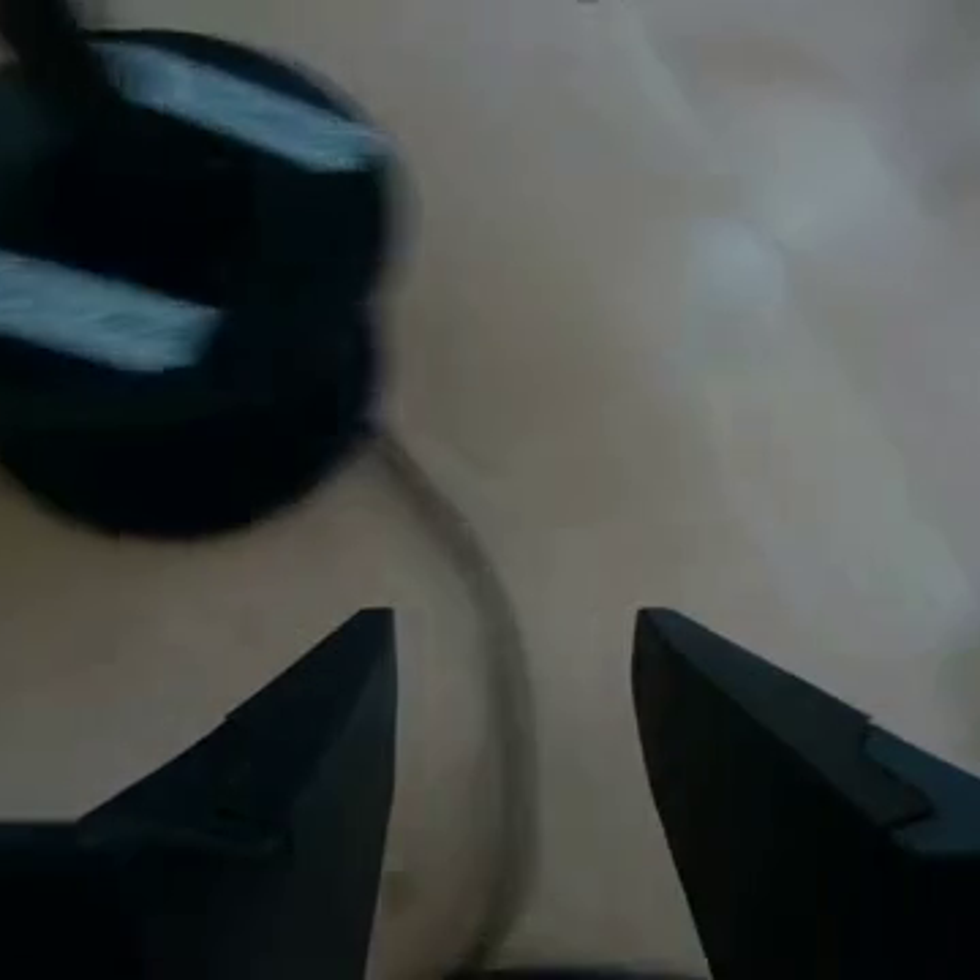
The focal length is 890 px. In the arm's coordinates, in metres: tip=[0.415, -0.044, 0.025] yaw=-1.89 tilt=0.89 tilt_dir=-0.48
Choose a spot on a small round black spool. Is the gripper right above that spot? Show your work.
Small round black spool: pixel (167, 453)
Spot straight below the gripper: (474, 702)
Error right in the picture: about -0.046 m
Error up in the picture: about 0.024 m
Picture right, in the arm's axes = (cos(yaw), sin(yaw)) = (cos(-1.89), sin(-1.89)) = (-0.314, -0.949)
Picture up, in the arm's axes = (-sin(yaw), cos(yaw)) = (0.949, -0.314)
Move = error right * picture right + error up * picture up = -0.046 * (-0.314, -0.949) + 0.024 * (0.949, -0.314) = (0.037, 0.036) m
Target = tip + move = (0.415, -0.044) + (0.037, 0.036) = (0.452, -0.008) m
Length of the move = sqrt(0.037^2 + 0.036^2) = 0.052 m
Lined up (within 0.02 m)? 0.052 >= 0.02, so no
